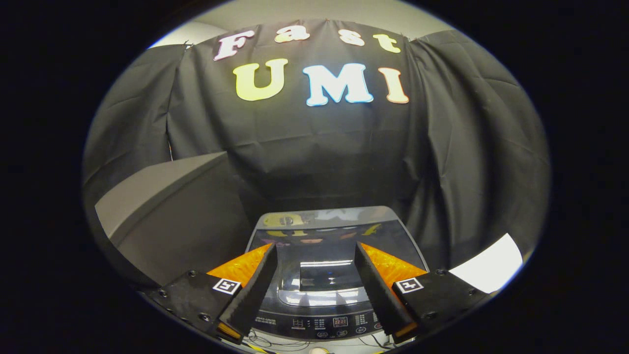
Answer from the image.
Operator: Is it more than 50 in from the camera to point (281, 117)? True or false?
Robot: false
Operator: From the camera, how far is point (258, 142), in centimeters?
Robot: ~78.2 cm
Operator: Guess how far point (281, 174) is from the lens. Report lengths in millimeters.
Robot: ~844 mm
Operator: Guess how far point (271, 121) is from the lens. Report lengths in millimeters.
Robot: ~758 mm
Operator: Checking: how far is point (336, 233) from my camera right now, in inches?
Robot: ~13.8 in
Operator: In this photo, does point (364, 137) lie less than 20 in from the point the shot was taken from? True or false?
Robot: false
